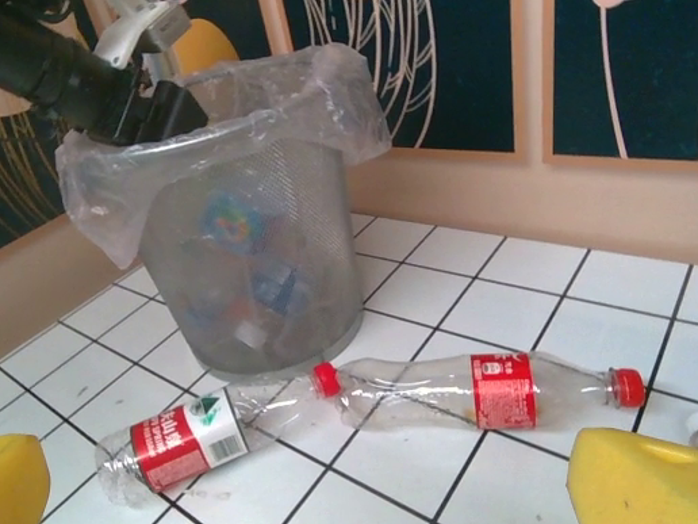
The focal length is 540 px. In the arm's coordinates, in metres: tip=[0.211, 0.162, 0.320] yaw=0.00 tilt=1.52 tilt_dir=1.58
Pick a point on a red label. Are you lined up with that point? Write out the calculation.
Red label: pixel (503, 386)
Where the gripper would land if lowered straight down: below the picture
Error right in the picture ≈ 0.108 m
Error up in the picture ≈ 0.254 m
Picture right, in the arm's axes = (cos(yaw), sin(yaw)) = (cos(0.00), sin(0.00)) = (1.000, 0.000)
Picture up, in the arm's axes = (-sin(yaw), cos(yaw)) = (0.000, 1.000)
Move = error right × picture right + error up × picture up = 0.108 × (1.000, 0.000) + 0.254 × (0.000, 1.000) = (0.108, 0.254) m
Goal = tip + move = (0.211, 0.162) + (0.108, 0.254) = (0.319, 0.416) m
Distance to move = √(0.108² + 0.254²) = 0.276 m
Lined up (within 0.02 m)? 0.276 ≥ 0.02, so no
